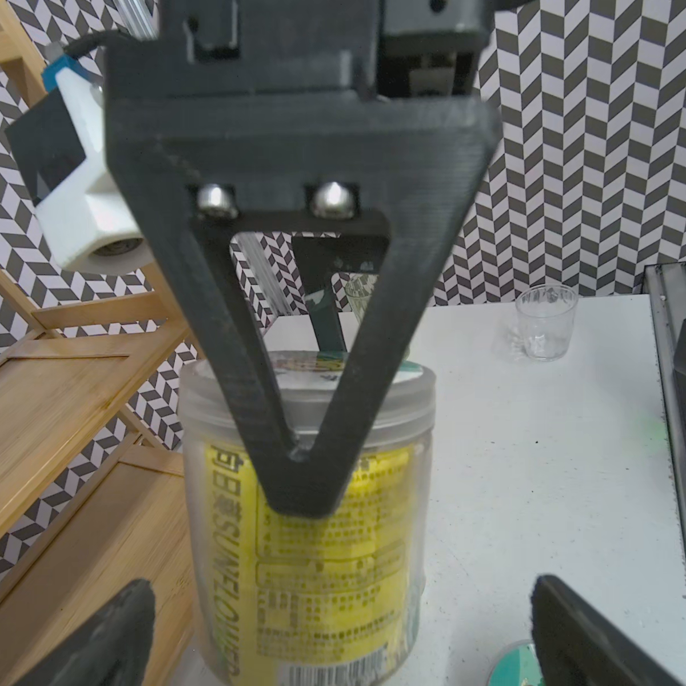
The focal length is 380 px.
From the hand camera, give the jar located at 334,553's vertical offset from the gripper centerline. Up: 0.5 centimetres
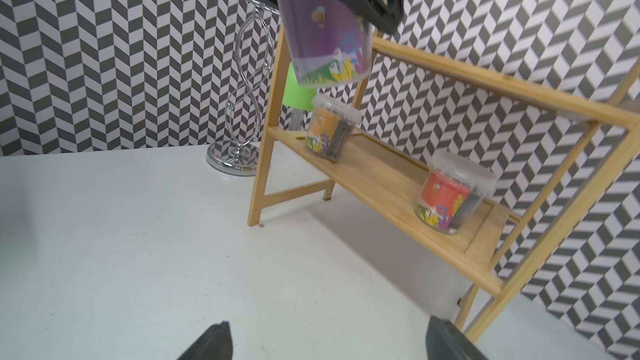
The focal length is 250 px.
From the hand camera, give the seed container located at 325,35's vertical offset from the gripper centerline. Up: 9.4 centimetres
